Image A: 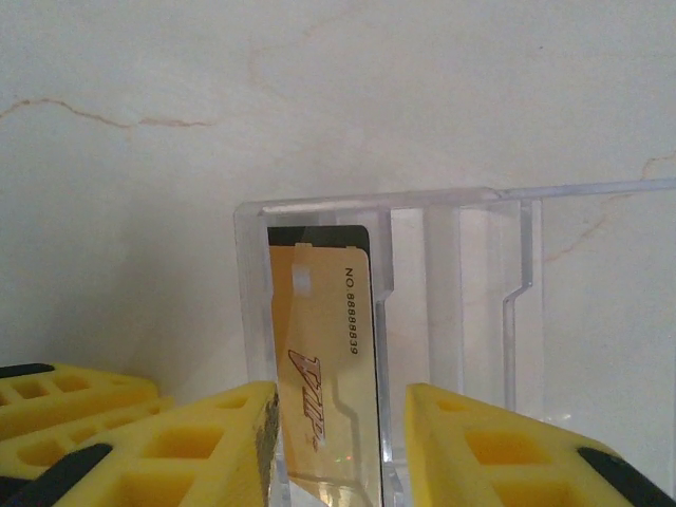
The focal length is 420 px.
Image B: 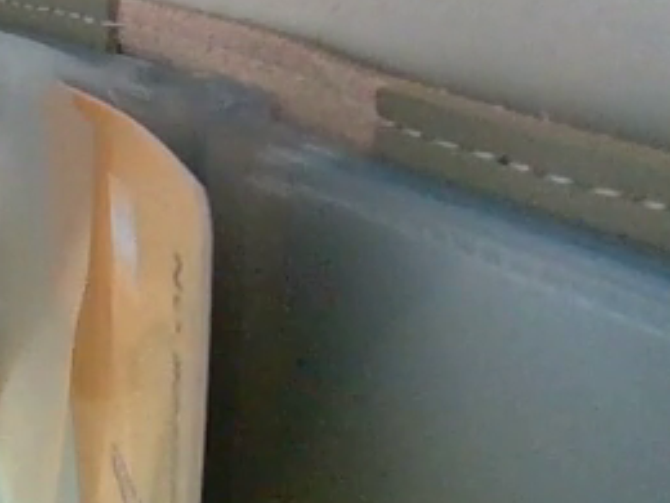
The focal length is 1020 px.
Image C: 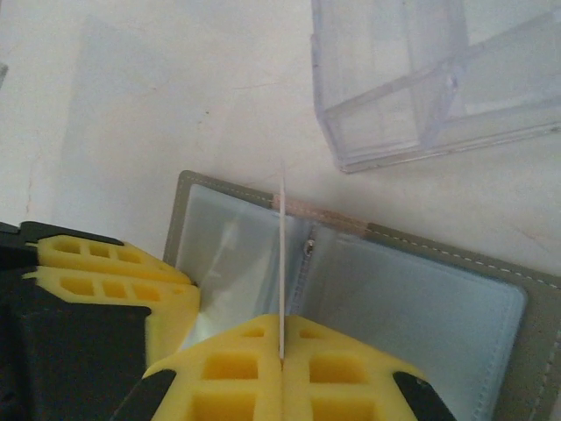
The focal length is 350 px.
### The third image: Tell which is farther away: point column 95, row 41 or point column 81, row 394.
point column 95, row 41

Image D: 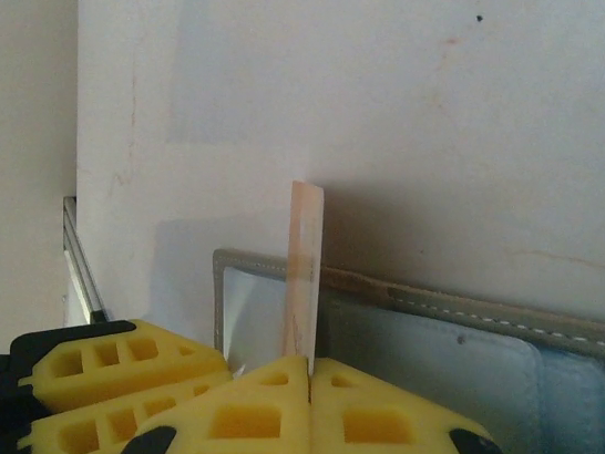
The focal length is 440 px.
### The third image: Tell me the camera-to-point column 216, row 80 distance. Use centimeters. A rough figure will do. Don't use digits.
eighteen centimetres

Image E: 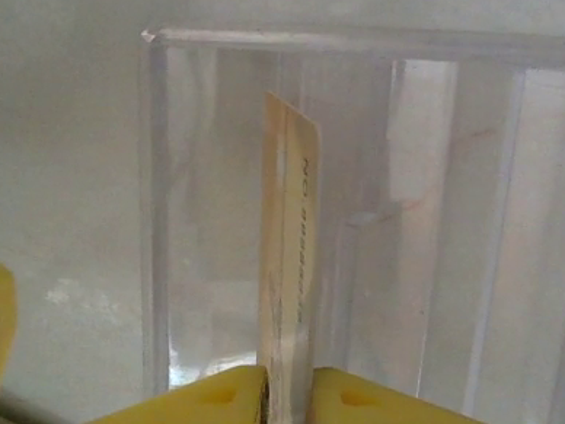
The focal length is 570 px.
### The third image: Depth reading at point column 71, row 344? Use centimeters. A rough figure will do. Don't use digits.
ten centimetres

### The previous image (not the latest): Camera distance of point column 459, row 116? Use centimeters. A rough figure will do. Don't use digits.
nine centimetres

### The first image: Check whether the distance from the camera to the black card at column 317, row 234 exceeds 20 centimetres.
no

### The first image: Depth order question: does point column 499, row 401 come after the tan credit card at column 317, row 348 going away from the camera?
yes

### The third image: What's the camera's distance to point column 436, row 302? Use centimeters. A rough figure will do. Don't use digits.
ten centimetres

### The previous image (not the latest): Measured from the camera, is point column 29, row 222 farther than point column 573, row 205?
yes

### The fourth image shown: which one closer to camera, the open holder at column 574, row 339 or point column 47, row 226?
the open holder at column 574, row 339

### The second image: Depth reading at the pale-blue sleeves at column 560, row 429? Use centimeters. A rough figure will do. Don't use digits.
seven centimetres

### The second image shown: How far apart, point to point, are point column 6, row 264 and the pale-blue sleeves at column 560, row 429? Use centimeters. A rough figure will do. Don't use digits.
seven centimetres

